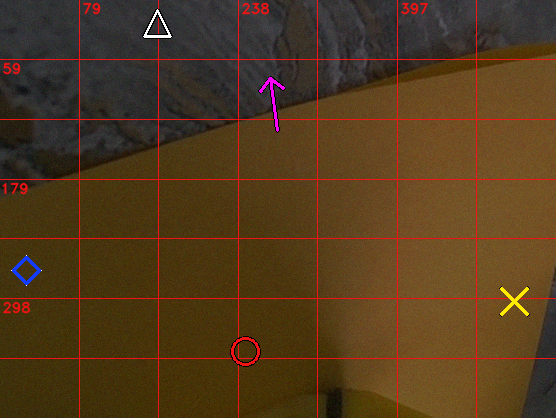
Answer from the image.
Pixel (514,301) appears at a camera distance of 112 millimetres.
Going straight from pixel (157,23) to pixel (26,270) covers 26 millimetres.
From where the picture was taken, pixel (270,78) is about 65 millimetres away.
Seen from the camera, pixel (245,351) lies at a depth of 77 millimetres.
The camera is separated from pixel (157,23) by 56 millimetres.
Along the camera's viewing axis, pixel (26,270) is 57 millimetres out.
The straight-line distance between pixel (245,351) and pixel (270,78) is 34 millimetres.
